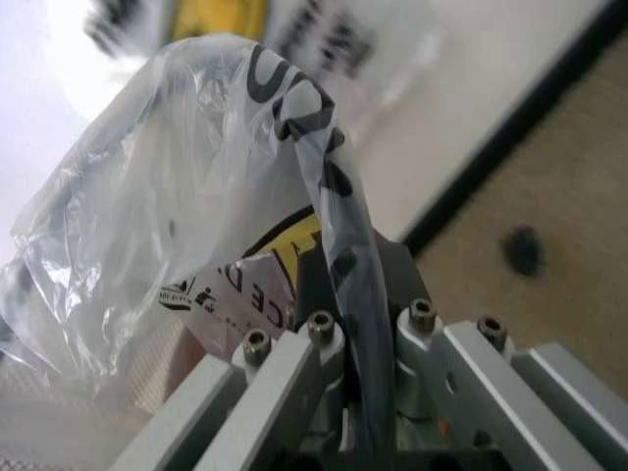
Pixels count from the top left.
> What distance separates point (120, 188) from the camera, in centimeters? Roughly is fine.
15 centimeters
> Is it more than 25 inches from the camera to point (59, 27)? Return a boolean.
False
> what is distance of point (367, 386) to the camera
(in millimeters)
92 millimeters
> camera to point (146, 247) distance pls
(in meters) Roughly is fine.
0.15 meters
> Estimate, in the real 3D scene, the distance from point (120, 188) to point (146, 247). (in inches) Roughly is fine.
1 inch
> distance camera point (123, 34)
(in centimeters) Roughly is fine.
31 centimeters
